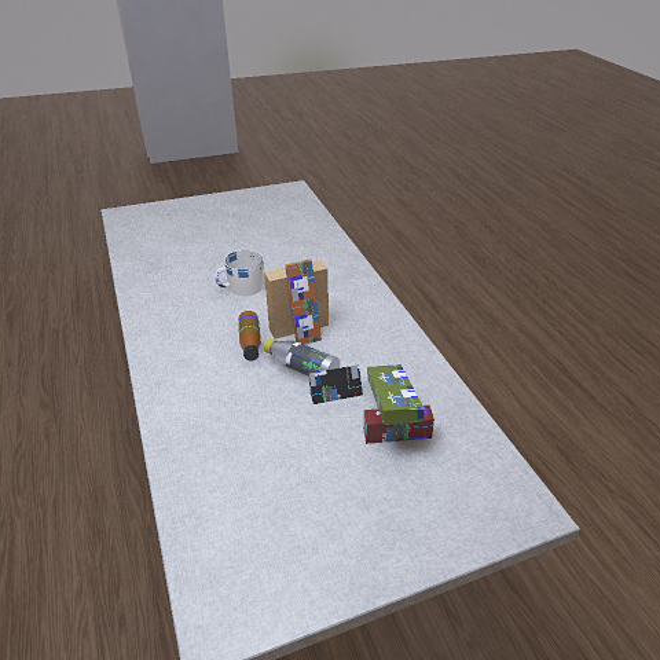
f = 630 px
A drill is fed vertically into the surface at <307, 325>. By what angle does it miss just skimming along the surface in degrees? 14°
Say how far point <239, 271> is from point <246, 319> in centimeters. 14.9 centimeters
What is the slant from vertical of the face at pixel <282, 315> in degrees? 0°
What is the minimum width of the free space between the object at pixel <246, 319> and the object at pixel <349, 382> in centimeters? 13.9 centimeters
